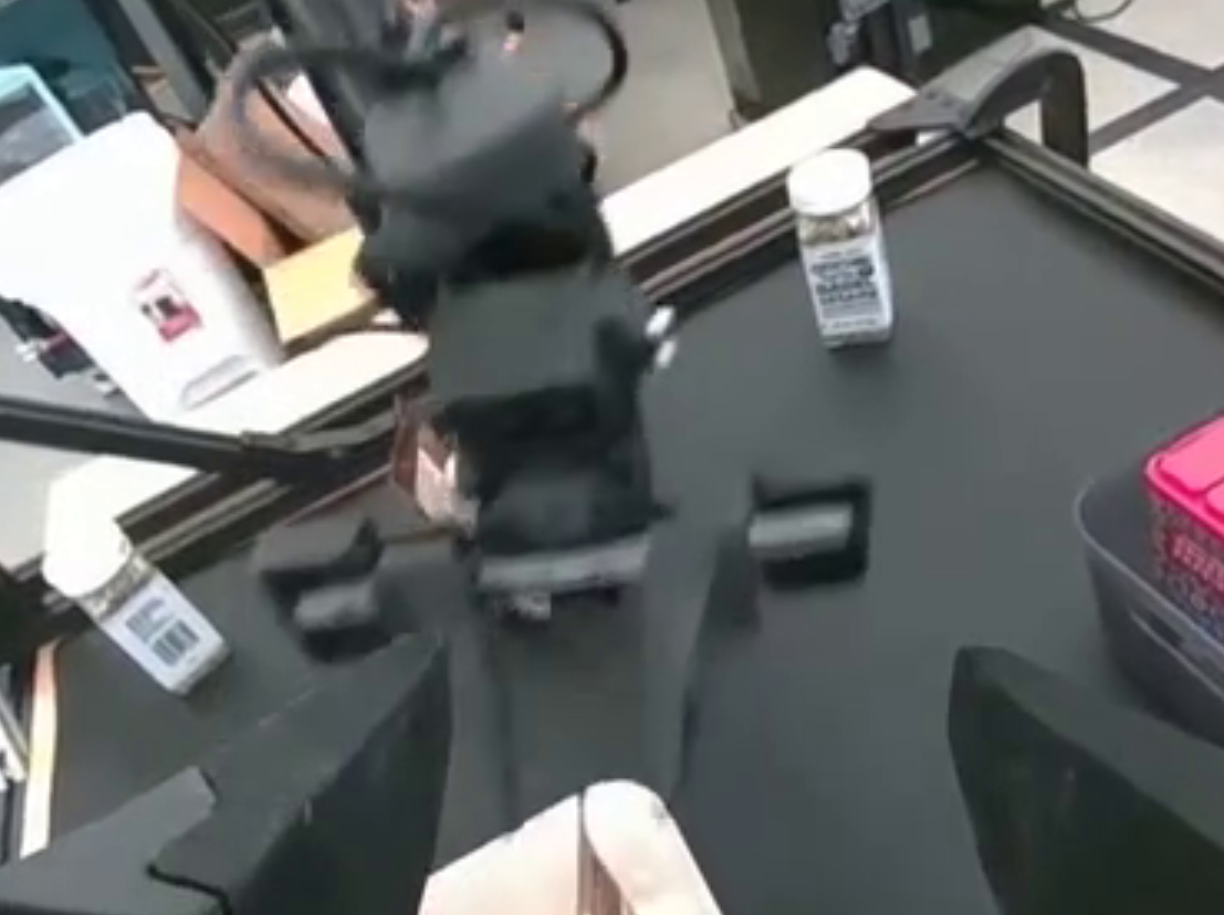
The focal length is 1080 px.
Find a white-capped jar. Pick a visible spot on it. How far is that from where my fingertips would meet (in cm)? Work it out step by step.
Where the fingertips would meet: pixel (712, 675), depth: about 10.9 cm
White-capped jar: pixel (827, 183), depth: about 59.0 cm
Forward = object depth - fingertip depth = 59.0 - 10.9 = 48.1 cm
Right of the fingertips: about 11.0 cm
Down from the fingertips: about -18.9 cm
Straight-line distance = sqrt(forward^2 + right^2 + down^2) = sqrt(48.1^2 + 11.0^2 + (-18.9)^2) = 52.8 cm
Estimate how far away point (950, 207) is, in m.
0.715
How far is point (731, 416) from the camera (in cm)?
64.3
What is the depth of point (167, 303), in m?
2.342
